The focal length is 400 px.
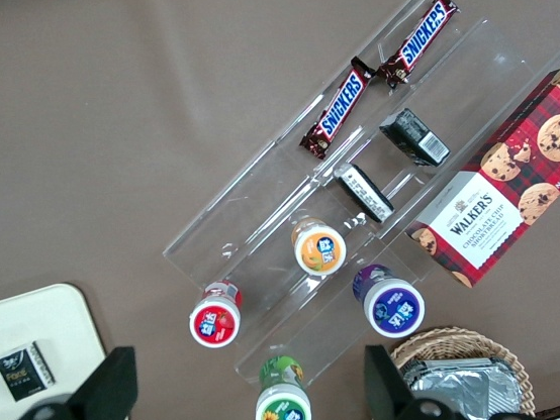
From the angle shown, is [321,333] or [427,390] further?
[321,333]

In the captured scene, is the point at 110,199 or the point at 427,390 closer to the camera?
the point at 427,390

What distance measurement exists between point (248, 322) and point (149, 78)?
14.71 inches

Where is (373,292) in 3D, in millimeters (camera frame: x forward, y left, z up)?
(379, -89, -78)

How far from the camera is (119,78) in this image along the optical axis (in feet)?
1.83

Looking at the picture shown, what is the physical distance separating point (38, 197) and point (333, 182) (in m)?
0.41

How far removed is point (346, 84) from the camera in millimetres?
503

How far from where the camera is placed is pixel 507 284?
601 millimetres

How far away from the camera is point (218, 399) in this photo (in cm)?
60.6

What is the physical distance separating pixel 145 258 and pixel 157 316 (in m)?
0.09

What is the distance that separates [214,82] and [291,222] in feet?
0.74

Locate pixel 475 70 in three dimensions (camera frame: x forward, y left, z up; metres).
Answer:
(0.562, -0.272, 0.195)

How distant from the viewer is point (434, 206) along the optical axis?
1.445ft

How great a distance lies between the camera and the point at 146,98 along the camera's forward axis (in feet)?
1.85

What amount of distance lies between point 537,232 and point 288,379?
0.43 metres

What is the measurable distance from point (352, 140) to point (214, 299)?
300 mm

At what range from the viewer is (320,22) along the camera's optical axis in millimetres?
558

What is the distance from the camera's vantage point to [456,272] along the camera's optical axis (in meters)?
0.42

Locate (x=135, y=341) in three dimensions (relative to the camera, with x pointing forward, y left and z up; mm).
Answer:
(597, 214, -196)

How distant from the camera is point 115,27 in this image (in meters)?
0.55
